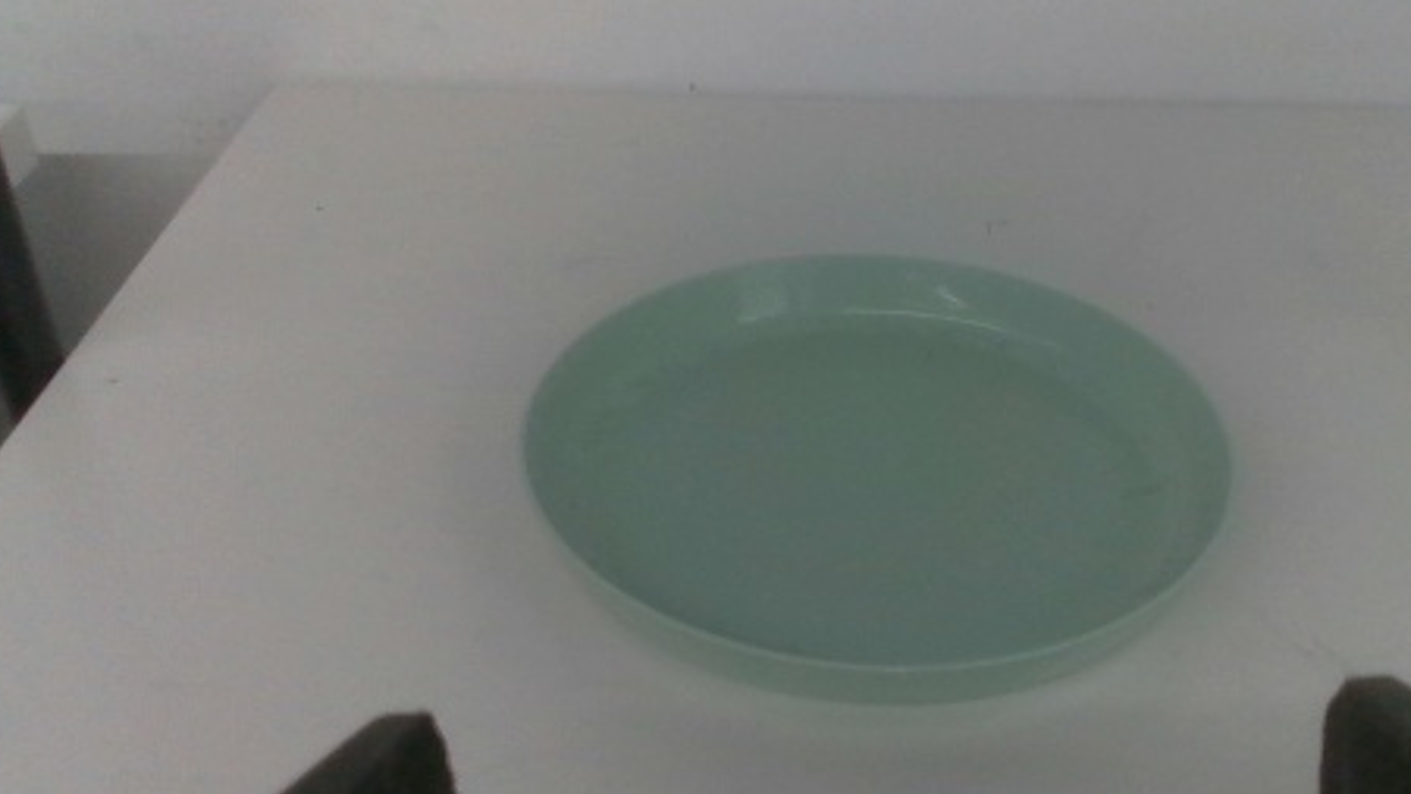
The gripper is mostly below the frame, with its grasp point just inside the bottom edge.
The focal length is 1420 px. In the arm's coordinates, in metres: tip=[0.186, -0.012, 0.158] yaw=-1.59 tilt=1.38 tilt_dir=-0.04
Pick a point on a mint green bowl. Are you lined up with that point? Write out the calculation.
Mint green bowl: at (879, 472)
Where the gripper would land if it went straight down: below the image
Gap right in the image ≈ 0.012 m
Gap up in the image ≈ 0.230 m
Image right, in the arm's axes = (cos(yaw), sin(yaw)) = (cos(-1.59), sin(-1.59)) = (-0.019, -1.000)
Image up, in the arm's axes = (-sin(yaw), cos(yaw)) = (1.000, -0.019)
Move = gap right * image right + gap up * image up = 0.012 * (-0.019, -1.000) + 0.230 * (1.000, -0.019) = (0.230, -0.016) m
New position = tip + move = (0.186, -0.012) + (0.230, -0.016) = (0.416, -0.028) m
Distance to move = sqrt(0.230^2 + (-0.016)^2) = 0.231 m
Lined up (within 0.02 m)? 0.231 >= 0.02, so no
